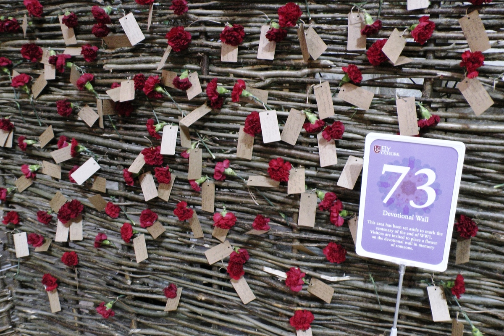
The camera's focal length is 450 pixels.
Give your best guess for how wide the cardboard tag near (474,32) is. Measure in mm. Format: JSON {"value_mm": 49}
Give your best guess for how wide the purple sign is. Measure in mm. Format: JSON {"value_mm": 195}
Give your best guess for how wide the handwritten note on tag near (131,29) is. Measure in mm. Format: JSON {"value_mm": 42}
I need to know which of the handwritten note on tag near (131,29) and the cardboard tag near (474,32) is farther from the camera. Format: JSON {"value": "handwritten note on tag"}
